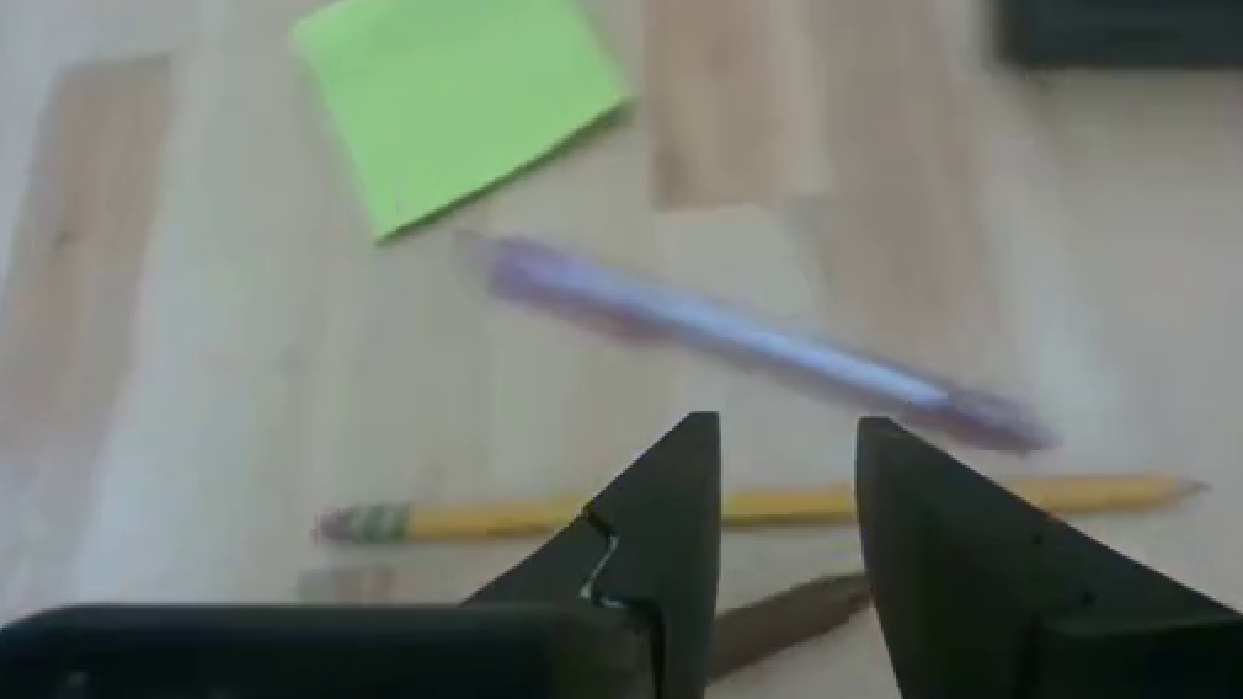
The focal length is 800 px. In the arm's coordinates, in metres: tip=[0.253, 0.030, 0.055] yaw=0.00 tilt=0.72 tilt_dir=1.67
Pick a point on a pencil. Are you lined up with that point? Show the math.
Pencil: at (1074, 495)
Where the gripper would land, going straight down: (791, 508)
Gap right in the image ≈ 0.060 m
Gap up in the image ≈ 0.002 m
Image right, in the arm's axes = (cos(yaw), sin(yaw)) = (cos(0.00), sin(0.00)) = (1.000, 0.000)
Image up, in the arm's axes = (-sin(yaw), cos(yaw)) = (0.000, 1.000)
Move = gap right × image right + gap up × image up = 0.060 × (1.000, 0.000) + 0.002 × (0.000, 1.000) = (0.060, 0.002) m
New position = tip + move = (0.253, 0.030) + (0.060, 0.002) = (0.313, 0.032) m
Length of the move = √(0.060² + 0.002²) = 0.060 m
Lined up (within 0.02 m)? 0.060 ≥ 0.02, so no
